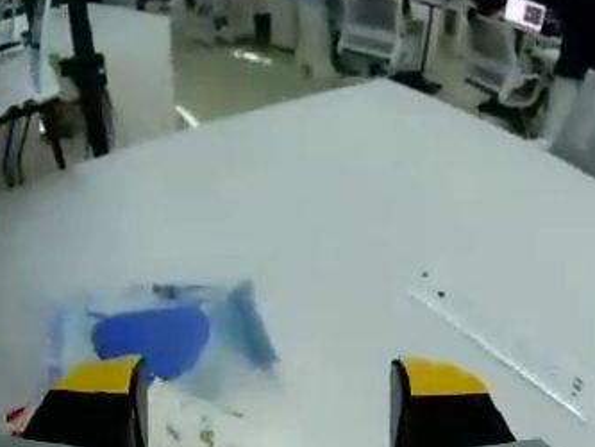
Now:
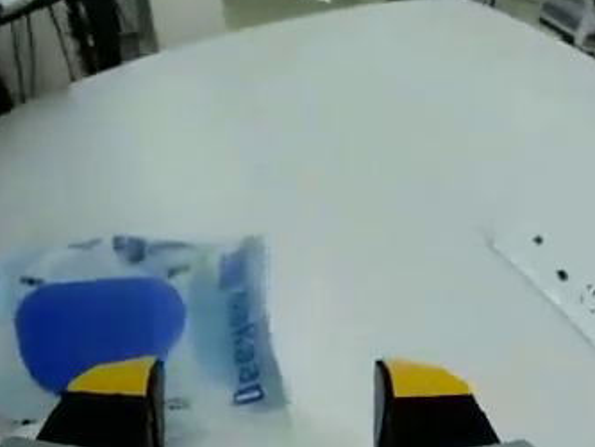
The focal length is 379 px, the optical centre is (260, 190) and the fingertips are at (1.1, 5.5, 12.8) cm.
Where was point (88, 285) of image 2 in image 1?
[142, 314]
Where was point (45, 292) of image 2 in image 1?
[110, 321]
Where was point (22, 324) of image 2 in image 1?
[97, 343]
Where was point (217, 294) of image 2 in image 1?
[229, 319]
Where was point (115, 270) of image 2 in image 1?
[159, 304]
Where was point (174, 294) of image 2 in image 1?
[204, 319]
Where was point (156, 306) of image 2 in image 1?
[193, 328]
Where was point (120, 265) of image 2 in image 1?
[161, 301]
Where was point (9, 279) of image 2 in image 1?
[78, 314]
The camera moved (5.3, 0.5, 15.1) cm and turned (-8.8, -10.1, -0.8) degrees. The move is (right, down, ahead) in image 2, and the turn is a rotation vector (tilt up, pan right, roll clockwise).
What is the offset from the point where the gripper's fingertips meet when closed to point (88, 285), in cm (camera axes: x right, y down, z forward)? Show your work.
In image 1: (142, 314)
Lens distortion: significant, but it mostly cancels in the depth
Without the rotation = (142, 314) rotated by (8.8, 10.1, 0.8) degrees = (214, 248)
Parallax in x = 214 - 88 = 126 px
Pixels from centre = 214 - 260 = -46 px
Depth = (focal length * move right - pixels from centre * move ahead) / parallax = (379 * 5.3 - (-46) * 15.1) / 126 = (2008.7 - (-694.6)) / 126 = 2703.3 / 126 = 21.5 cm
Right of the camera: about -10.9 cm
Down from the camera: about 5.9 cm
Offset = (right, down, depth) - fingertips = (-10.9, 5.9, 21.5) - (1.1, 5.5, 12.8) = (-12.0, 0.4, 8.7) cm
If I closed now, would that point be between the fingertips? no
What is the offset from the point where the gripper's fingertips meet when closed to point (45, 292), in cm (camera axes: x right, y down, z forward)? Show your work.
In image 1: (110, 321)
Lens distortion: too large to triangulate
Depth by eye: about 20.5 cm
Right of the camera: about -13.6 cm
Down from the camera: about 6.4 cm
Offset = (right, down, depth) - fingertips = (-13.6, 6.4, 20.5) - (1.1, 5.5, 12.8) = (-14.7, 0.9, 7.7) cm
If I closed now, would that point be between the fingertips? no
